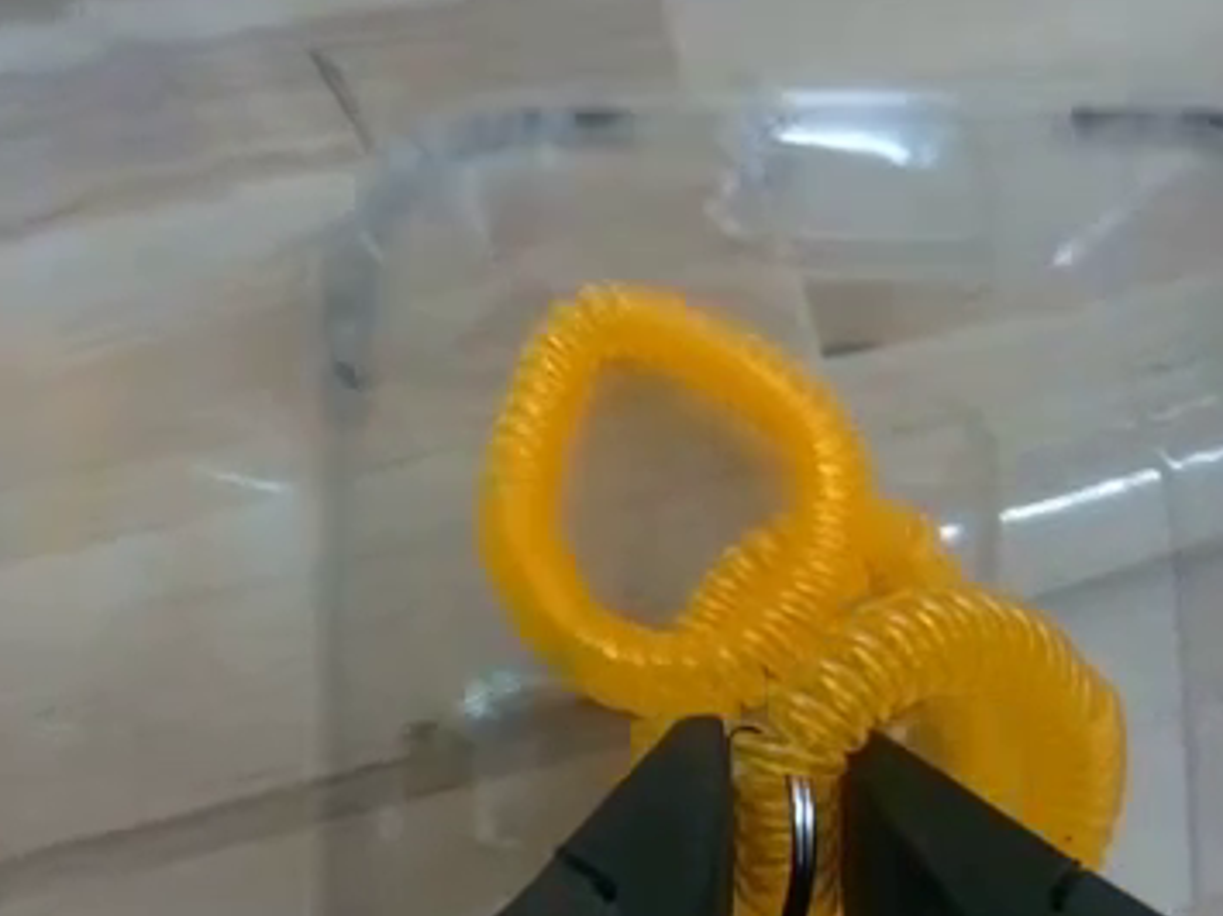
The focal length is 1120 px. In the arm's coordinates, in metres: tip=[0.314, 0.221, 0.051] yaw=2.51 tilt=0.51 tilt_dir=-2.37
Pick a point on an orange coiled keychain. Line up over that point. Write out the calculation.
Orange coiled keychain: pixel (835, 638)
Spot straight below the gripper: (798, 773)
Offset right in the picture ~ 0.003 m
Offset up in the picture ~ 0.013 m
Picture right, in the arm's axes = (cos(yaw), sin(yaw)) = (cos(2.51), sin(2.51)) = (-0.807, 0.590)
Picture up, in the arm's axes = (-sin(yaw), cos(yaw)) = (-0.590, -0.807)
Move = offset right * picture right + offset up * picture up = 0.003 * (-0.807, 0.590) + 0.013 * (-0.590, -0.807) = (-0.010, -0.009) m
New position = tip + move = (0.314, 0.221) + (-0.010, -0.009) = (0.304, 0.212) m
Length of the move = sqrt((-0.010)**2 + (-0.009)**2) = 0.013 m
Lined up before moving (within 0.02 m)? 0.013 < 0.02, so yes
